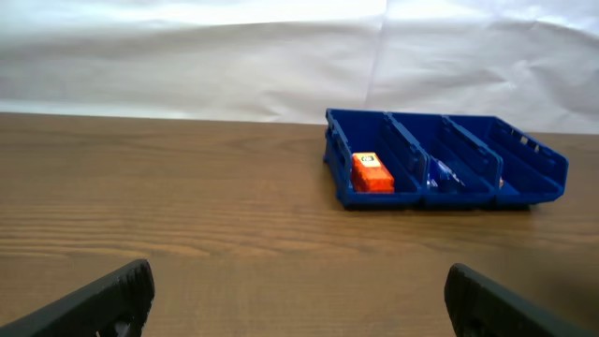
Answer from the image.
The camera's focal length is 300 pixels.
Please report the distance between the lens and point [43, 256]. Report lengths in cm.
I'd say 30.0 cm.
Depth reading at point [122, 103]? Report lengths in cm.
Approximately 58.2 cm.
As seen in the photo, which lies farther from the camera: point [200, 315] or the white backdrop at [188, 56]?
The white backdrop at [188, 56] is further.
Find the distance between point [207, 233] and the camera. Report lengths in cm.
Point [207, 233] sits about 34.4 cm away.
